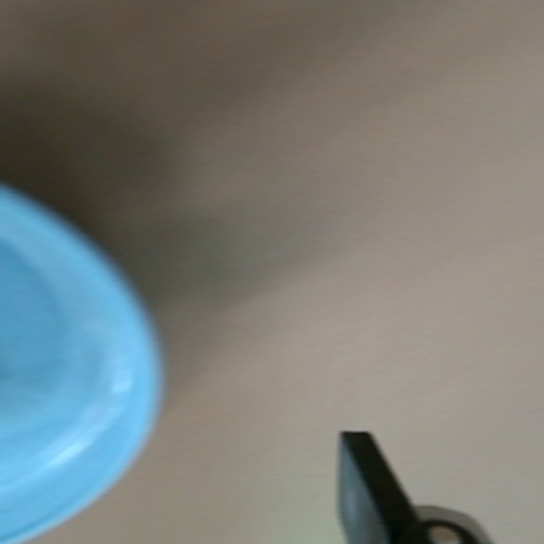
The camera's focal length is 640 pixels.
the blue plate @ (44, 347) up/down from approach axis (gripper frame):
Up by 0.7 cm.
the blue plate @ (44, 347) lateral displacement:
Left by 4.3 cm.
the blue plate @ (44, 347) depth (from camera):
22.3 cm.
